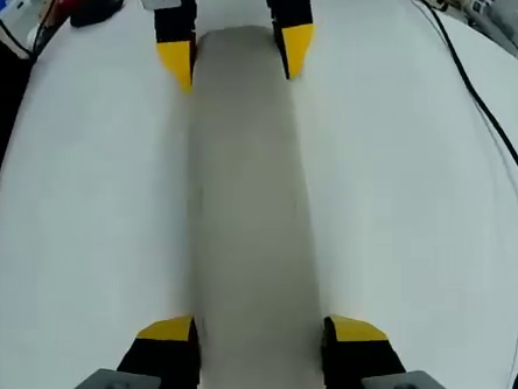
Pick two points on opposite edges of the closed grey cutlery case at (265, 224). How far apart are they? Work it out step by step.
Actual span ≈ 4.9 cm
Edge pixels: (192, 233), (309, 220)
Apparent span = sqrt((309 - 192)^2 + (233 - 220)^2) = 118 px
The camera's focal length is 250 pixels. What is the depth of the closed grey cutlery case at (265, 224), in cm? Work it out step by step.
Distance = focal length * actual span / apparent span = 250 * 4.9 / 118 = 10.4 cm
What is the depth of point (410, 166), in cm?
14.3
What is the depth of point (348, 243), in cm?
13.0
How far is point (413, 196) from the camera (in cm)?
13.7
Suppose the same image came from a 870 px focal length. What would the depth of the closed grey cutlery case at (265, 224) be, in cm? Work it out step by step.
Distance = focal length * actual span / apparent span = 870 * 4.9 / 118 = 36.1 cm
